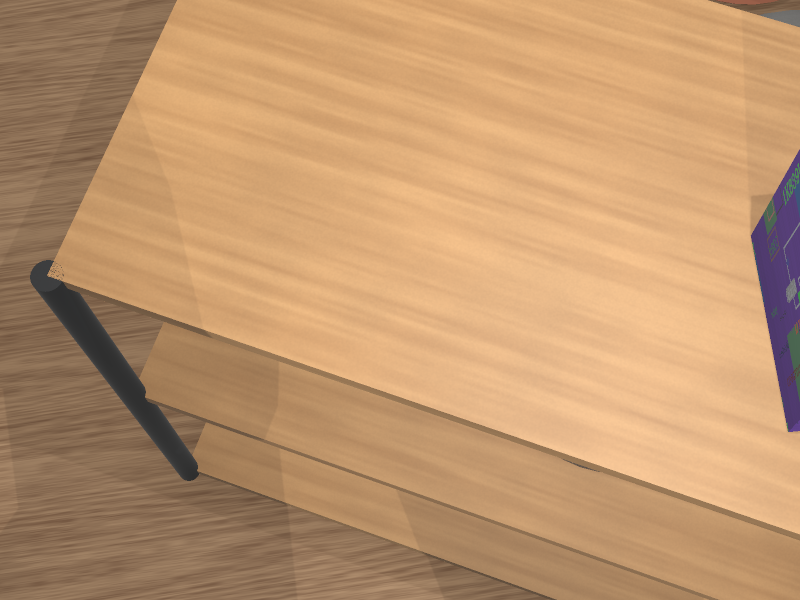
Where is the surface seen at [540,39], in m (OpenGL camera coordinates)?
(0.047, 0.087, -0.469)

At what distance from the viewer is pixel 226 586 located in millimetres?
686

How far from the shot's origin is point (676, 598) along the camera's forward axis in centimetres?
67.3

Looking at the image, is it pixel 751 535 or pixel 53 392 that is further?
pixel 53 392

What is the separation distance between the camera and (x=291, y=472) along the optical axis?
0.70 meters

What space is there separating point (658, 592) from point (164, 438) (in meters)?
0.25

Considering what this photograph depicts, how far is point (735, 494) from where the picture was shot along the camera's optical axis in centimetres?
41.6

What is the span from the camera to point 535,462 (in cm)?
55.8

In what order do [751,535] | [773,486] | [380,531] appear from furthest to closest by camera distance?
[380,531] > [751,535] > [773,486]

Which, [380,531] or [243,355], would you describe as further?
[380,531]

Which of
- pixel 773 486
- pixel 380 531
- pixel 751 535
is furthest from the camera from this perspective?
pixel 380 531

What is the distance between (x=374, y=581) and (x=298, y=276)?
0.28 meters

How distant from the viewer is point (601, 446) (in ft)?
1.38

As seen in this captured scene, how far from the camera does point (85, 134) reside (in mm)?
770

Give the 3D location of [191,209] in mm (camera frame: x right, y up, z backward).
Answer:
(-67, 29, -451)

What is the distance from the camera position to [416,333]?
0.43 meters

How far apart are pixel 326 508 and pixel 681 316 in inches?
11.81

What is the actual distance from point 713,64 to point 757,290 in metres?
0.08

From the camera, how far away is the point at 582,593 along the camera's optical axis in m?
0.67

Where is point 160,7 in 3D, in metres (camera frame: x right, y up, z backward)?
(-0.135, 0.165, -0.795)

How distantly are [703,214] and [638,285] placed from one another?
3.2 cm

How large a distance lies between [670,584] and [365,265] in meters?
0.20

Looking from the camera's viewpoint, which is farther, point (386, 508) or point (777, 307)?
point (386, 508)
